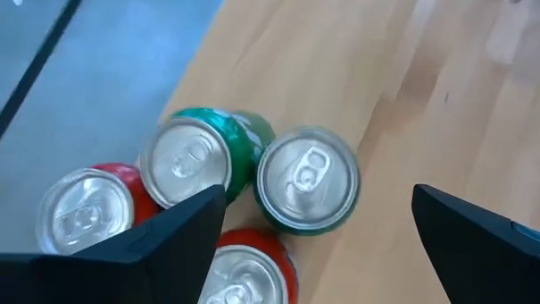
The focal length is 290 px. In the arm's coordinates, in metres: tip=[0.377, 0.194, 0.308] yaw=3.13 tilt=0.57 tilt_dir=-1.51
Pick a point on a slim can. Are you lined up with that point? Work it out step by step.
Slim can: at (94, 204)
Going straight down, the gripper lands at: (311, 200)
Offset right in the image ≈ -0.124 m
Offset up in the image ≈ -0.001 m
Image right, in the arm's axes = (cos(yaw), sin(yaw)) = (cos(3.13), sin(3.13)) = (-1.000, 0.012)
Image up, in the arm's axes = (-sin(yaw), cos(yaw)) = (-0.012, -1.000)
Move = offset right × image right + offset up × image up = -0.124 × (-1.000, 0.012) + (-0.001) × (-0.012, -1.000) = (0.124, 0.000) m
Goal = tip + move = (0.377, 0.194) + (0.124, 0.000) = (0.501, 0.194) m
Length of the move = √(0.124² + 0.000²) = 0.124 m
Lined up (within 0.02 m)? 0.124 ≥ 0.02, so no
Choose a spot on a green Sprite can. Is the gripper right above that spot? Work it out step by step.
Green Sprite can: at (308, 180)
Going straight down, the gripper lands at: (311, 200)
Offset right in the image ≈ -0.001 m
Offset up in the image ≈ 0.011 m
Image right, in the arm's axes = (cos(yaw), sin(yaw)) = (cos(3.13), sin(3.13)) = (-1.000, 0.012)
Image up, in the arm's axes = (-sin(yaw), cos(yaw)) = (-0.012, -1.000)
Move = offset right × image right + offset up × image up = -0.001 × (-1.000, 0.012) + 0.011 × (-0.012, -1.000) = (0.001, -0.011) m
Goal = tip + move = (0.377, 0.194) + (0.001, -0.011) = (0.378, 0.183) m
Length of the move = √(0.001² + (-0.011)²) = 0.011 m
Lined up (within 0.02 m)? 0.011 < 0.02, so yes
